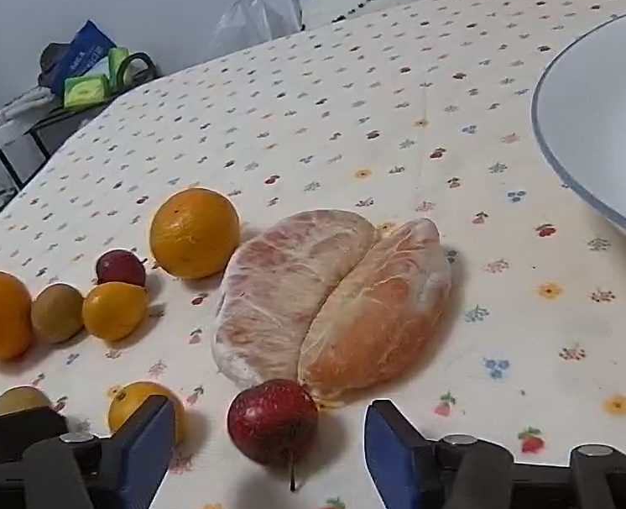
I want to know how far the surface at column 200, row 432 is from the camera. About 19.8 centimetres from the camera.
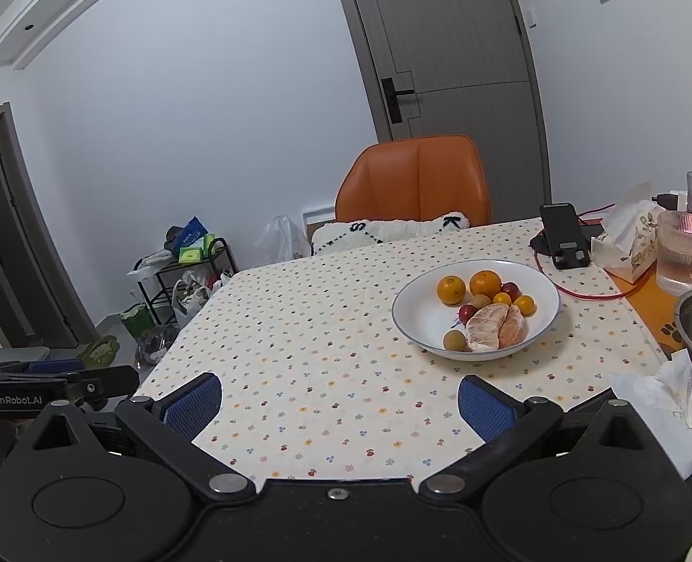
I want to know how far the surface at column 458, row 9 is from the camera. About 140.9 centimetres from the camera.
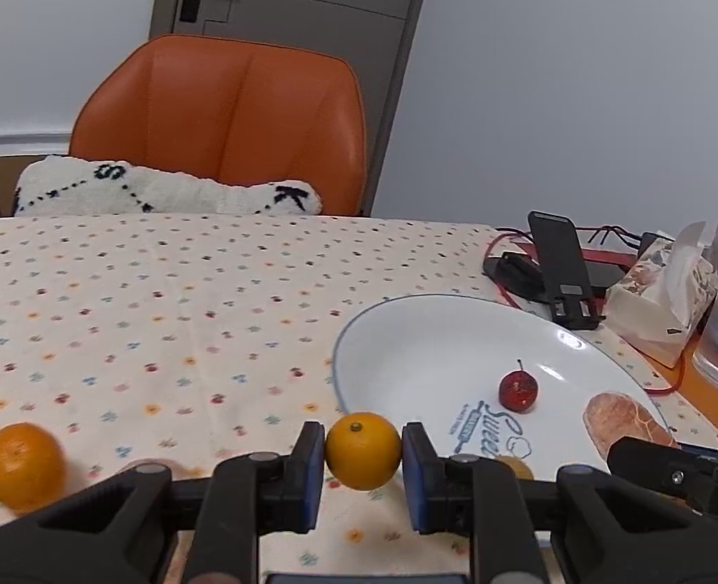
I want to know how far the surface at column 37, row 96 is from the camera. About 130.1 centimetres from the camera.
